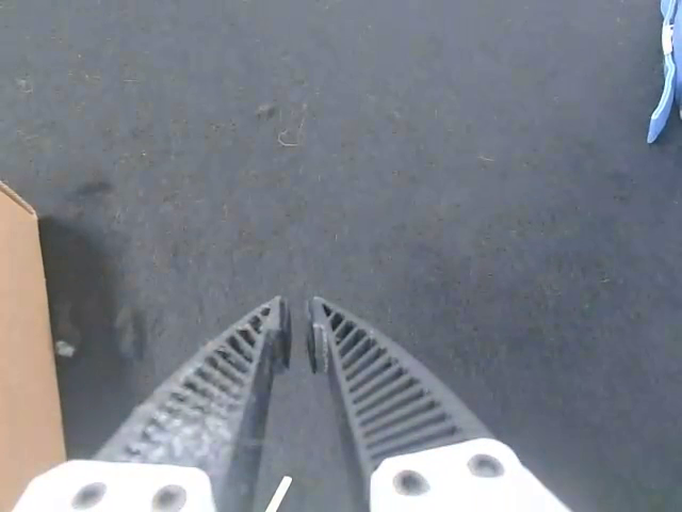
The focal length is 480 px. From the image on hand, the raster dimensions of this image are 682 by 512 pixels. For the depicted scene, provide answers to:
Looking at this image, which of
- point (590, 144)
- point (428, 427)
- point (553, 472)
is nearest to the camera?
point (428, 427)

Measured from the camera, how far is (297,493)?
0.176 meters

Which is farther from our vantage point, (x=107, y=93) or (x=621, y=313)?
(x=107, y=93)

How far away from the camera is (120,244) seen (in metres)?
0.222

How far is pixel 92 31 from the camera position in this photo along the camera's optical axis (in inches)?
10.92

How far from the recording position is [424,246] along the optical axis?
208 mm

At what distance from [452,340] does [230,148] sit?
0.138 metres

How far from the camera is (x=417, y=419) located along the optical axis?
0.300 ft

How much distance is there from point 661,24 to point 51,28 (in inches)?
13.06

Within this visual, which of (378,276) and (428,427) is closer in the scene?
(428,427)

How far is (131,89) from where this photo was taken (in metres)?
0.258

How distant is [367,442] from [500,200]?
15.3cm

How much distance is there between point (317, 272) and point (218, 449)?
126mm

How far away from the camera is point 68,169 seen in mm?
241

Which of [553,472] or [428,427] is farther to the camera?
[553,472]

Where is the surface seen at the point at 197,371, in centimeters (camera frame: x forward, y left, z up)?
(10.3, 2.9, -2.6)

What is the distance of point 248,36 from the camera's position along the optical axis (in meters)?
0.265

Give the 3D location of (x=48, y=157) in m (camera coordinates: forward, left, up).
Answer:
(0.245, 0.144, 0.048)

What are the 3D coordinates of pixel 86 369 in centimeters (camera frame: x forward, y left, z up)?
(20.0, 10.1, -4.8)

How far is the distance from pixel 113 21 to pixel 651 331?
31.1 cm

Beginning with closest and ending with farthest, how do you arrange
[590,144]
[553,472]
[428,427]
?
1. [428,427]
2. [553,472]
3. [590,144]

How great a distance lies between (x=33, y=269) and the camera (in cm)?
20.8

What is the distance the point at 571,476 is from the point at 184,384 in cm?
14.4
